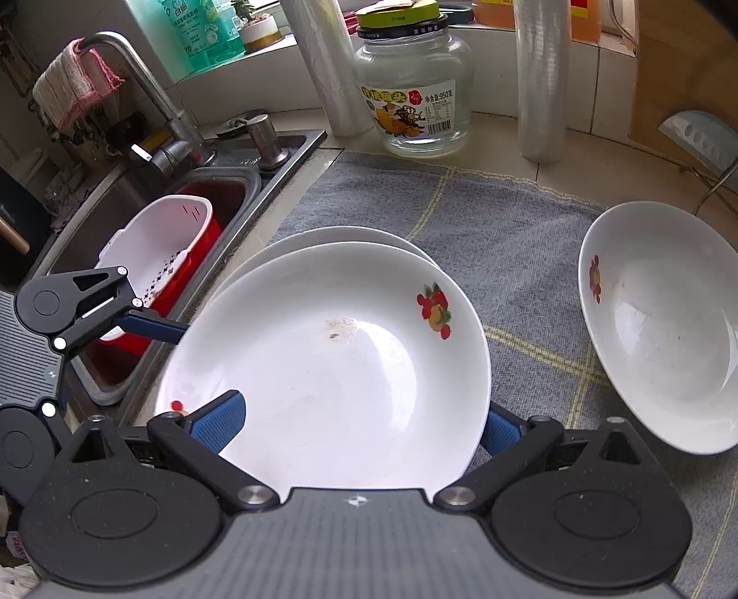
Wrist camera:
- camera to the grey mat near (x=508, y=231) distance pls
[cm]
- Approximately 23.5 centimetres.
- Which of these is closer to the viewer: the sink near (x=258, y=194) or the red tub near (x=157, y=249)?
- The sink is nearer the lens.
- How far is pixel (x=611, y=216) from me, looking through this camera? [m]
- I'd estimate 0.184 metres.
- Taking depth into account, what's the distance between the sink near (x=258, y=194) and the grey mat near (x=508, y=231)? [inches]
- 10.4 inches
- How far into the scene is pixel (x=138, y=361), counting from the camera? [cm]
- It's roughly 30.6 centimetres from the lens.
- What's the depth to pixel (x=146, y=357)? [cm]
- About 27.1 centimetres.
